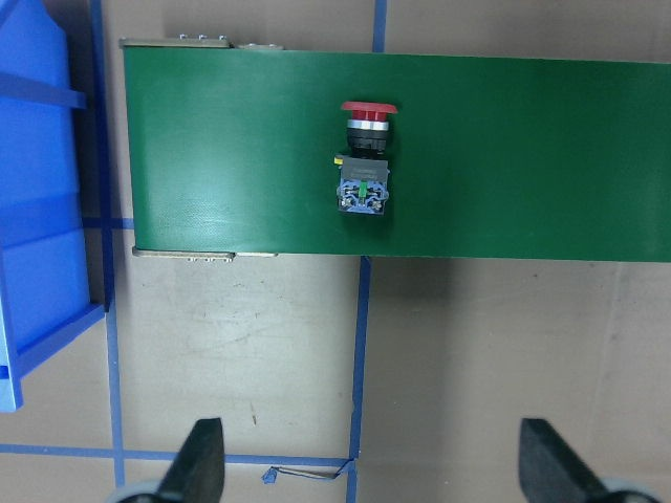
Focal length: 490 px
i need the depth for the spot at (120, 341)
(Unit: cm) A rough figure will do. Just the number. 47
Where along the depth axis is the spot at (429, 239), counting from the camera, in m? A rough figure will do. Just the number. 0.38
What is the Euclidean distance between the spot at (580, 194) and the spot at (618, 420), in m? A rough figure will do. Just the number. 0.26
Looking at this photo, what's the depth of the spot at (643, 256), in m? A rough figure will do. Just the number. 0.38
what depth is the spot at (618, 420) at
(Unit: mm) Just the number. 487
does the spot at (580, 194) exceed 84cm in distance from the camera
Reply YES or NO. NO
